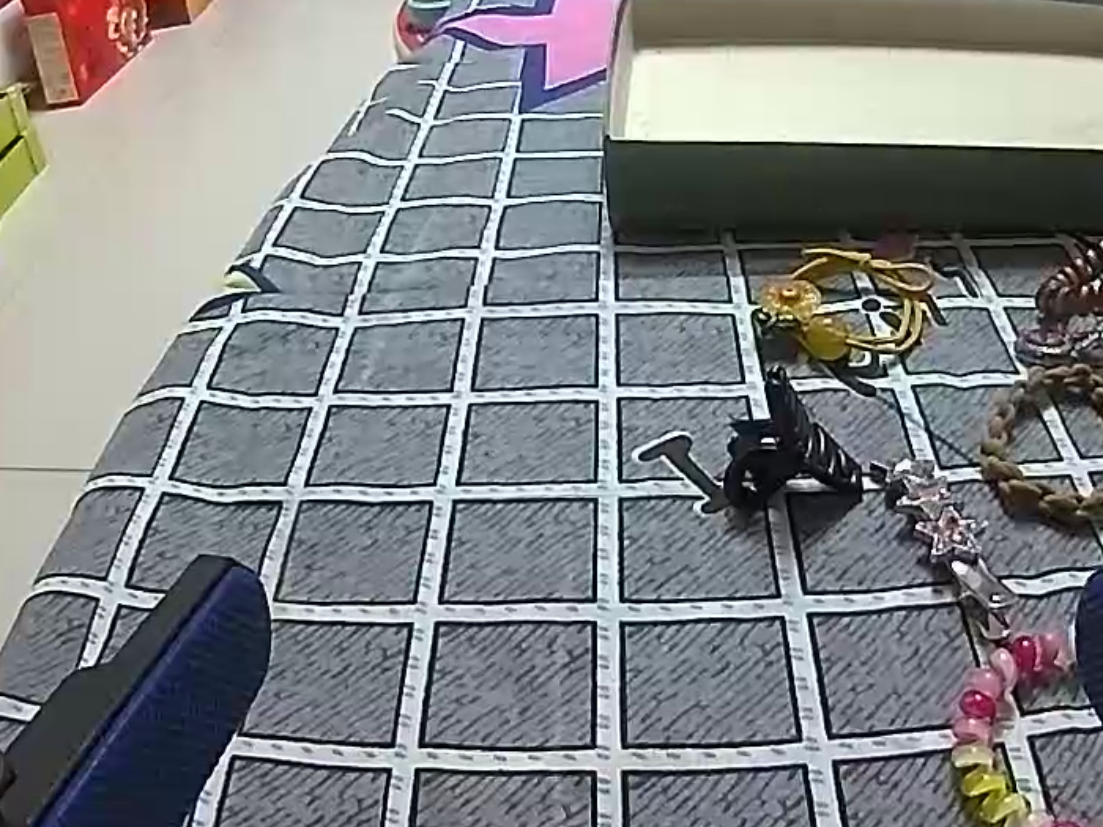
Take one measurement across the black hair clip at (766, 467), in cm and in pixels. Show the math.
Actual size ~ 3.0 cm
Edges: (728, 498), (820, 426)
Apparent size = sqrt((820 - 728)**2 + (498 - 426)**2) = 117 px
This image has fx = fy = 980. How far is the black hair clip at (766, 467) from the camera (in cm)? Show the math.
Distance from the camera = focal length * actual size / apparent size = 980 * 3.0 / 117 = 25.1 cm
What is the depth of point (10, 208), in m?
1.54
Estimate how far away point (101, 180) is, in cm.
162.3
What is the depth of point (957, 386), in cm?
28.1
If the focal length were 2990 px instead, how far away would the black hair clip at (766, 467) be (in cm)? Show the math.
Distance from the camera = focal length * actual size / apparent size = 2990 * 3.0 / 117 = 76.7 cm
